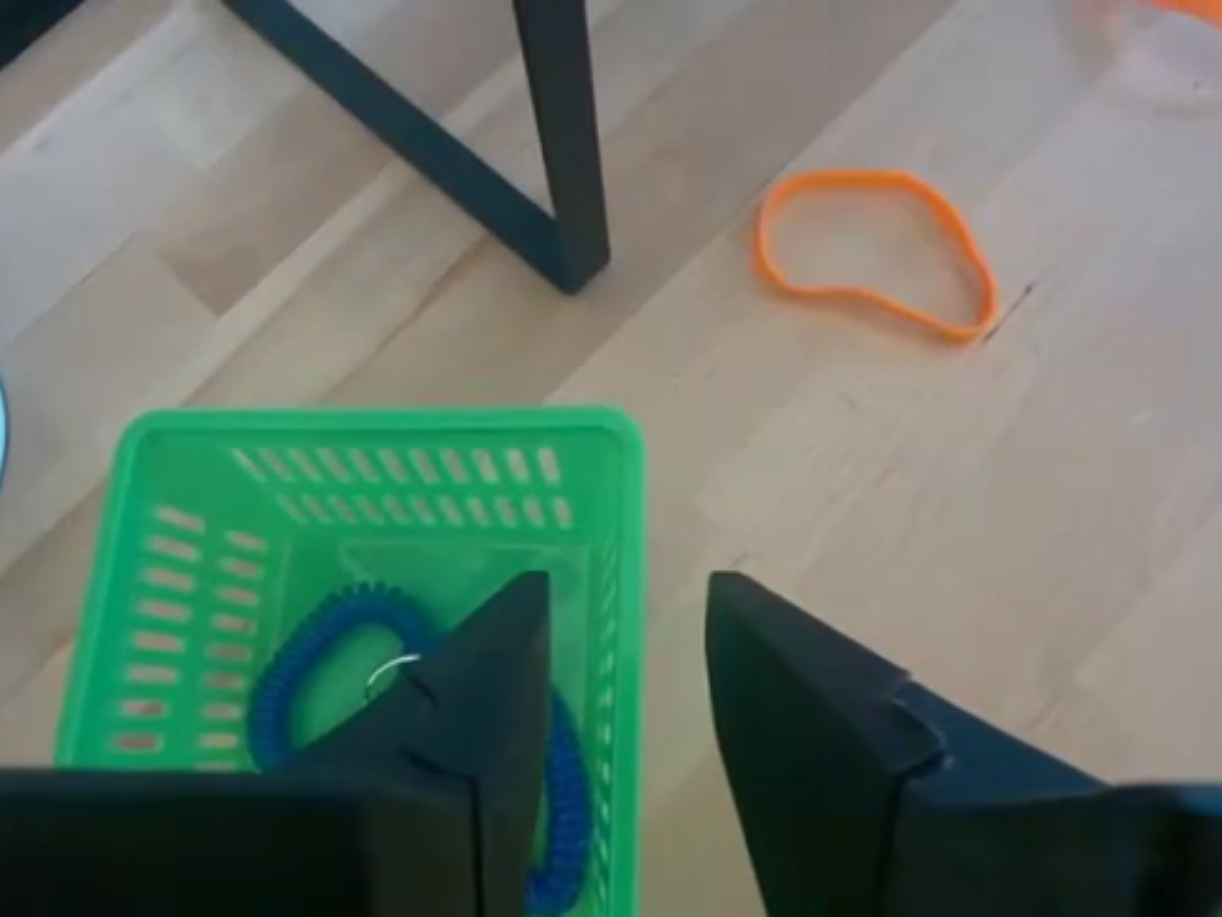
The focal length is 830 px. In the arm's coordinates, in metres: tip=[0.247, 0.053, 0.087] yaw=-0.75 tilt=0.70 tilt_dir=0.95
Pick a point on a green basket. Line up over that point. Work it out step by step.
Green basket: at (273, 505)
Spot straight below the gripper: (631, 650)
Error right in the picture ≈ -0.089 m
Error up in the picture ≈ 0.041 m
Picture right, in the arm's axes = (cos(yaw), sin(yaw)) = (cos(-0.75), sin(-0.75)) = (0.732, -0.682)
Picture up, in the arm's axes = (-sin(yaw), cos(yaw)) = (0.682, 0.732)
Move = error right · picture right + error up · picture up = -0.089 · (0.732, -0.682) + 0.041 · (0.682, 0.732) = (-0.037, 0.091) m
Target = tip + move = (0.247, 0.053) + (-0.037, 0.091) = (0.210, 0.144) m
Length of the move = √((-0.037)² + 0.091²) = 0.098 m
Lined up to begin with (within 0.02 m)? 0.098 ≥ 0.02, so no
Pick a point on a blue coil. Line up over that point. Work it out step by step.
Blue coil: at (365, 607)
Spot straight below the gripper: (631, 650)
Error right in the picture ≈ -0.069 m
Error up in the picture ≈ 0.018 m
Picture right, in the arm's axes = (cos(yaw), sin(yaw)) = (cos(-0.75), sin(-0.75)) = (0.732, -0.682)
Picture up, in the arm's axes = (-sin(yaw), cos(yaw)) = (0.682, 0.732)
Move = error right · picture right + error up · picture up = -0.069 · (0.732, -0.682) + 0.018 · (0.682, 0.732) = (-0.038, 0.060) m
Target = tip + move = (0.247, 0.053) + (-0.038, 0.060) = (0.209, 0.113) m
Length of the move = √((-0.038)² + 0.060²) = 0.071 m
Lined up to begin with (within 0.02 m)? 0.071 ≥ 0.02, so no
